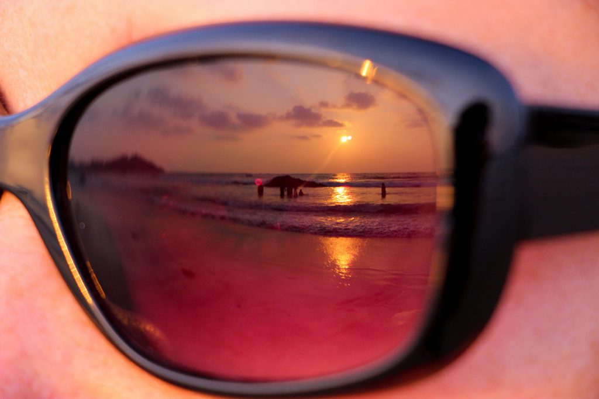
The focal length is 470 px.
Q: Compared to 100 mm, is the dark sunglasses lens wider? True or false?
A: false
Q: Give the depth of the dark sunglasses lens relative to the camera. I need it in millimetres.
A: about 71 mm
